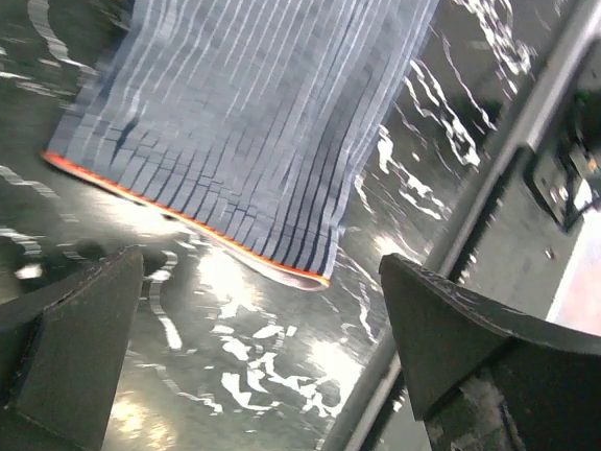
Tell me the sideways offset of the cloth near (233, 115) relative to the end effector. Close to 1.7 cm to the left.
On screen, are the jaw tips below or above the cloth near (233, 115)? In the frame, the jaw tips are below the cloth near (233, 115).
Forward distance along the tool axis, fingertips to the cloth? 9.5 cm.
